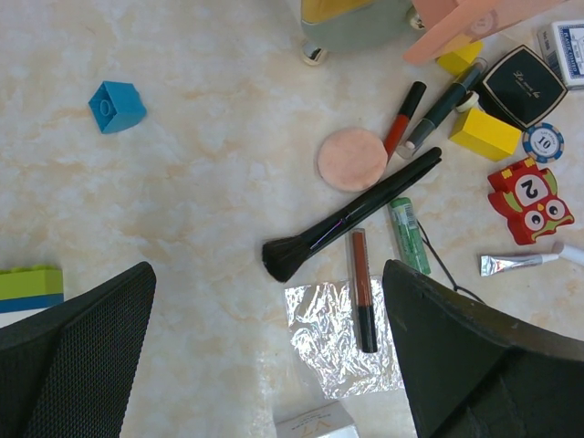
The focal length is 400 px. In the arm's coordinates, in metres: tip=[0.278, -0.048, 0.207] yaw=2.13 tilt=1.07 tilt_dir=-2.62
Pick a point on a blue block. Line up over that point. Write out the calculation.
Blue block: pixel (118, 109)
Where the gripper would land: (254, 286)
Error right in the picture ≈ -0.112 m
Error up in the picture ≈ 0.141 m
Picture right, in the arm's axes = (cos(yaw), sin(yaw)) = (cos(2.13), sin(2.13)) = (-0.531, 0.848)
Picture up, in the arm's axes = (-sin(yaw), cos(yaw)) = (-0.848, -0.531)
Move = error right × picture right + error up × picture up = -0.112 × (-0.531, 0.848) + 0.141 × (-0.848, -0.531) = (-0.060, -0.170) m
Goal = tip + move = (0.278, -0.048) + (-0.060, -0.170) = (0.218, -0.218) m
Length of the move = √((-0.060)² + (-0.170)²) = 0.180 m
Already lined up (within 0.02 m)? 0.180 ≥ 0.02, so no
